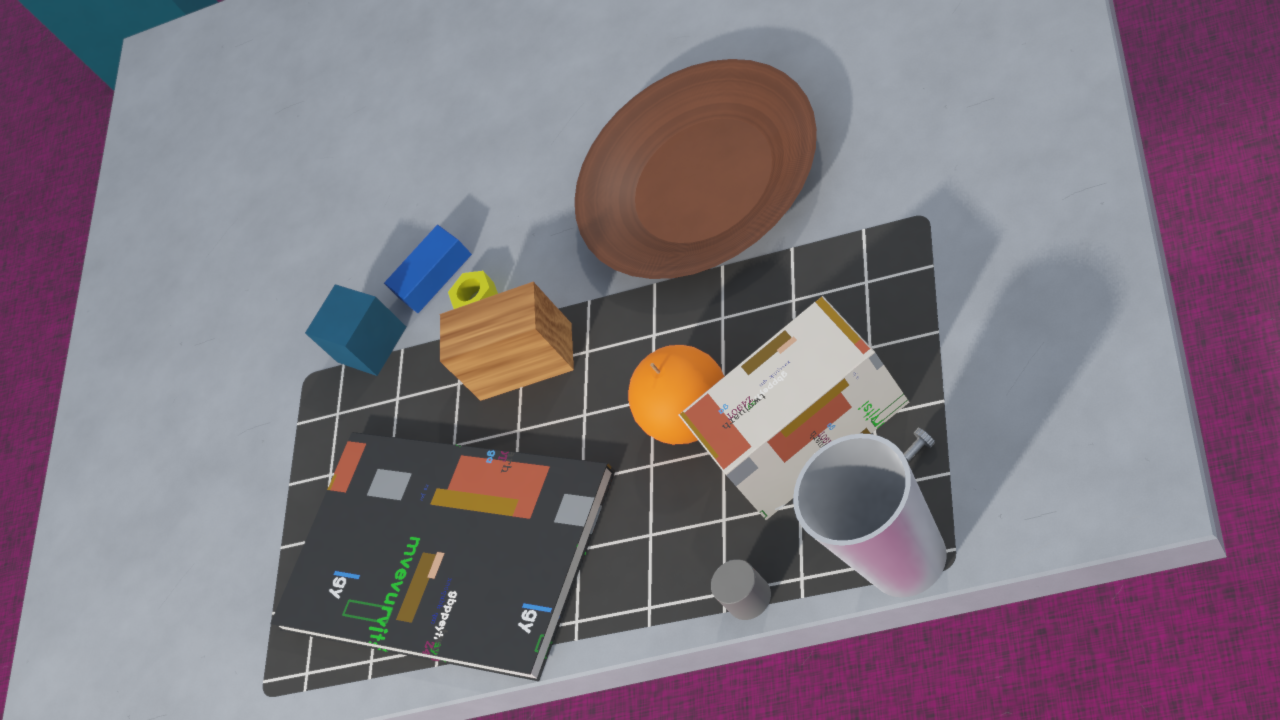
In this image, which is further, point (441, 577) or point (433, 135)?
point (433, 135)

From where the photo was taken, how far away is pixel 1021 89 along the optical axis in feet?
4.442

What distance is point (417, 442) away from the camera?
1.418m

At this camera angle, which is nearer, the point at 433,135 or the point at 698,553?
the point at 698,553

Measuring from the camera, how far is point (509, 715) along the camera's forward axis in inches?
82.91

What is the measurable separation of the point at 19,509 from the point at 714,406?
164.5 cm

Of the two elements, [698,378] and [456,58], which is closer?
[698,378]

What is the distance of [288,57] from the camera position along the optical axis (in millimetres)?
1739

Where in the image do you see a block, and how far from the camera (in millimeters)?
[506, 341], 1371 millimeters

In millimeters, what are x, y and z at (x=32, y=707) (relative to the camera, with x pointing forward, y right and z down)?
(1473, -459, 263)

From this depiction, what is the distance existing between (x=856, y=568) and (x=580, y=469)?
0.253 metres

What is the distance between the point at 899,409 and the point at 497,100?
49.5 cm

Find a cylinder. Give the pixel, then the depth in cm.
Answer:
(740, 589), 121.7 cm

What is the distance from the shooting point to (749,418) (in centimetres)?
122.9

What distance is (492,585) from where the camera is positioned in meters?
1.322

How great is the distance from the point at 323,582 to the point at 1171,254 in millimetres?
1045

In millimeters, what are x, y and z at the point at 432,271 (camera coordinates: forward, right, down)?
(1492, -159, -68)

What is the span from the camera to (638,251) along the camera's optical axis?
1.419 m

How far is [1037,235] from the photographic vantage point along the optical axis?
1.286 meters
